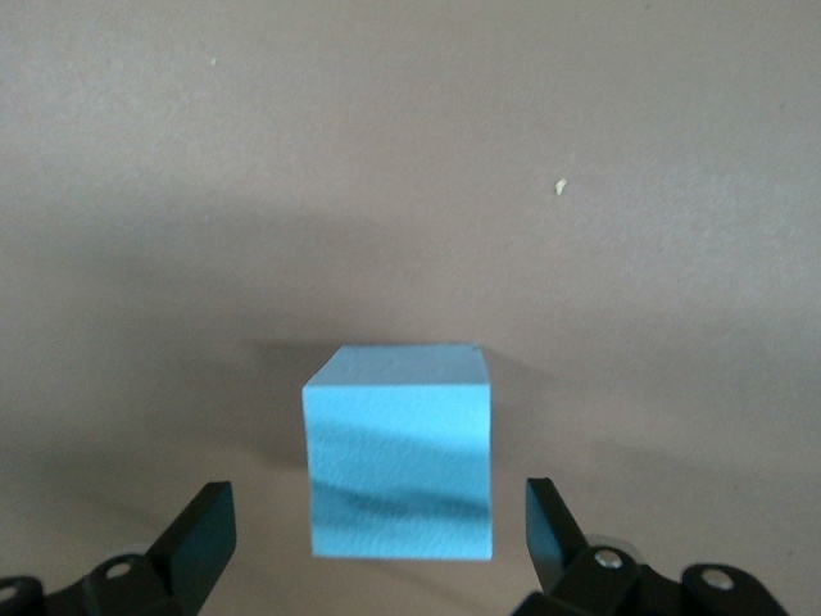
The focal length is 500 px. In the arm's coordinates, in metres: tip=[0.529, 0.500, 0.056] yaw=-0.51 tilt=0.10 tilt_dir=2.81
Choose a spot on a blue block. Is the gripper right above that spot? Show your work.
Blue block: at (398, 416)
Going straight down, the gripper lands at: (381, 490)
Error right in the image ≈ 0.007 m
Error up in the image ≈ 0.029 m
Image right, in the arm's axes = (cos(yaw), sin(yaw)) = (cos(-0.51), sin(-0.51)) = (0.873, -0.488)
Image up, in the arm's axes = (-sin(yaw), cos(yaw)) = (0.488, 0.873)
Move = error right · image right + error up · image up = 0.007 · (0.873, -0.488) + 0.029 · (0.488, 0.873) = (0.020, 0.022) m
Target = tip + move = (0.529, 0.500) + (0.020, 0.022) = (0.549, 0.522) m
Distance to move = √(0.020² + 0.022²) = 0.030 m
Lined up (within 0.02 m)? 0.030 ≥ 0.02, so no
